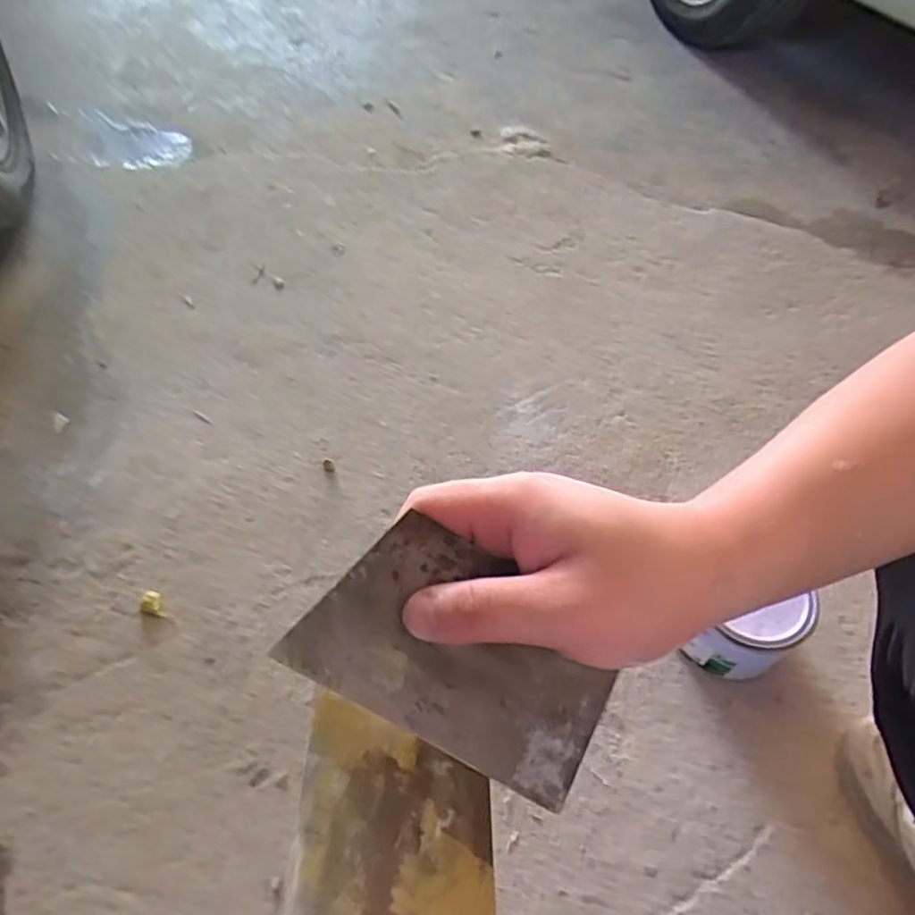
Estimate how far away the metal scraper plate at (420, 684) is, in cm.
26.5
